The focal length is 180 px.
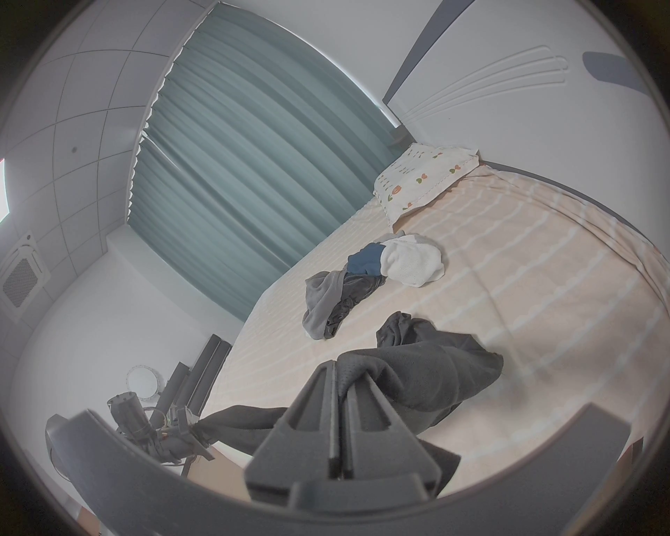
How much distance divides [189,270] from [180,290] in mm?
376

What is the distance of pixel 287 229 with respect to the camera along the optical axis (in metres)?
1.797

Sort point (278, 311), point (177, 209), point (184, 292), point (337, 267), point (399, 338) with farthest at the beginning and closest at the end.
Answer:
1. point (184, 292)
2. point (177, 209)
3. point (278, 311)
4. point (337, 267)
5. point (399, 338)

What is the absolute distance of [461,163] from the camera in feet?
1.664

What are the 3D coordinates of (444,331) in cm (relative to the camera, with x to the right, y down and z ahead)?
(20.7, 11.8, 29.6)

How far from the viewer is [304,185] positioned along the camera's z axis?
151.9 cm

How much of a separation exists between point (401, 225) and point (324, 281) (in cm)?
35.9

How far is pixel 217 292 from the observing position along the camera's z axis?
2.554 meters

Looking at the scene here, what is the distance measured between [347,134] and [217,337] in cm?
316.3

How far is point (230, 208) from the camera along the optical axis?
170.1cm

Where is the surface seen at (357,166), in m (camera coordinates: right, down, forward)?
(0.198, -0.853, 1.384)

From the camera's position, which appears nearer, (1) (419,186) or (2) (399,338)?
(2) (399,338)

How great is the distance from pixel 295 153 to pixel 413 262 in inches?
57.09

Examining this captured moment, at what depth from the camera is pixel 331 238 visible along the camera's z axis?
4.362 ft

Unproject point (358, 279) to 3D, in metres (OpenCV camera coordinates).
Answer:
(0.074, 0.034, 0.536)

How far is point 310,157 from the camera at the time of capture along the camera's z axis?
1371mm

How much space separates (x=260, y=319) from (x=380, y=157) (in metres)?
1.615

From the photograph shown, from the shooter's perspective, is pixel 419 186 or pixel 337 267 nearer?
pixel 419 186

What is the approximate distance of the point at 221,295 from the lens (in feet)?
8.437

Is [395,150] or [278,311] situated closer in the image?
[278,311]

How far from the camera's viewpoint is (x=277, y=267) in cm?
210.0

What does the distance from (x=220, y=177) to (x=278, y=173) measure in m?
0.651

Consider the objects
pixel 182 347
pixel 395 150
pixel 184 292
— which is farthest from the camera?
pixel 184 292
